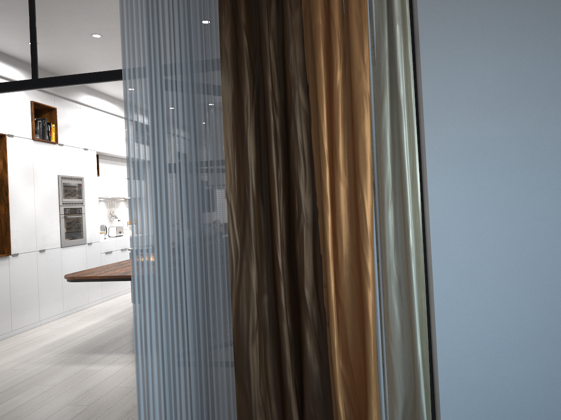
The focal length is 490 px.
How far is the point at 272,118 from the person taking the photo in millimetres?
2067

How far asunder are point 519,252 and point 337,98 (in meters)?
1.00

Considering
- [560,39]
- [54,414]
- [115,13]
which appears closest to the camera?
[560,39]

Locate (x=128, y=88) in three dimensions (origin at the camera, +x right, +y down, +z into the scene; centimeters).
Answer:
(-73, -52, 232)

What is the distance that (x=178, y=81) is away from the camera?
2.26m

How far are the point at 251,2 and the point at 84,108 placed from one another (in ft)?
19.8

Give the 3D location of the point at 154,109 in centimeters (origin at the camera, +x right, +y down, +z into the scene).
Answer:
(-59, -41, 228)

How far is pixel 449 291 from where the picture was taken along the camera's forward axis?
2079 millimetres

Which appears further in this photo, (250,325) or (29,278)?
(29,278)

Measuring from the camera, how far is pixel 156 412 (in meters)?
2.26

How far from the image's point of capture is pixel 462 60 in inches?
81.8

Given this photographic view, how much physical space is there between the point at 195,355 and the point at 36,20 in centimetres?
203

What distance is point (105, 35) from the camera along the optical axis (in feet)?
8.63

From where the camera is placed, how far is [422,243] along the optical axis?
2034 mm

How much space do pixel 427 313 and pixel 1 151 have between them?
212 inches

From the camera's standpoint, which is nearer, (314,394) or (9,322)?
(314,394)

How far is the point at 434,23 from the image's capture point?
210 centimetres

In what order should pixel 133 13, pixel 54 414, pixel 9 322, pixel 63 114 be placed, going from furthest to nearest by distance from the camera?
1. pixel 63 114
2. pixel 9 322
3. pixel 54 414
4. pixel 133 13

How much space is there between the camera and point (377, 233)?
209 centimetres

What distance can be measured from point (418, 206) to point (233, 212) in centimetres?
78

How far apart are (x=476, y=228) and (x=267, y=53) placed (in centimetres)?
116

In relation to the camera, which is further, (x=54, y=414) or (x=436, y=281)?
(x=54, y=414)

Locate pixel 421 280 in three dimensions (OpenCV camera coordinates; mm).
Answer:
(589, 351, 2036)
